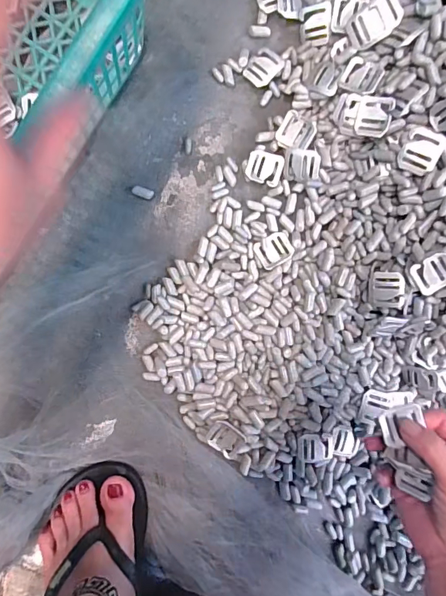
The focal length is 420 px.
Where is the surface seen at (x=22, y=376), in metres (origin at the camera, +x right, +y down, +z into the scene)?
(-0.200, 0.078, 0.420)

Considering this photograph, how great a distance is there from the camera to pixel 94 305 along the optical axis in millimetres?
415

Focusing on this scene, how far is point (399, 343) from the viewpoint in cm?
42.6

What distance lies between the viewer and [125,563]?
396 mm

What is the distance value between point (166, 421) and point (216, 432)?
0.051 meters

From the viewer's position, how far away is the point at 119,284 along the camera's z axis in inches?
16.41

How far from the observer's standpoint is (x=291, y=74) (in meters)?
0.416

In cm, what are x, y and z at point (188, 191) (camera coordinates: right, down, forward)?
(-3.5, -10.8, 42.6)

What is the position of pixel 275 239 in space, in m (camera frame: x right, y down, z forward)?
(0.052, -0.058, 0.419)

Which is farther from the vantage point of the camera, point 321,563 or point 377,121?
point 321,563

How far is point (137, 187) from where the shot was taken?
41.5cm

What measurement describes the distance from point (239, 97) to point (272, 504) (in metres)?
0.408

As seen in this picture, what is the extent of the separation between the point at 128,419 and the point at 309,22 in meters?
0.415

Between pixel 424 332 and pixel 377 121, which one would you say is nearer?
pixel 377 121

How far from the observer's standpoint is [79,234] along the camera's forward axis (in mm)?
424

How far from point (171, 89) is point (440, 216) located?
0.912 feet

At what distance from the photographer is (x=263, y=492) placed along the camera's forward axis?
16.66 inches

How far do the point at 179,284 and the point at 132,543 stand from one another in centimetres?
25.6

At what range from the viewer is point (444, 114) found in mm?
357

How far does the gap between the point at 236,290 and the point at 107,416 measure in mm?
170
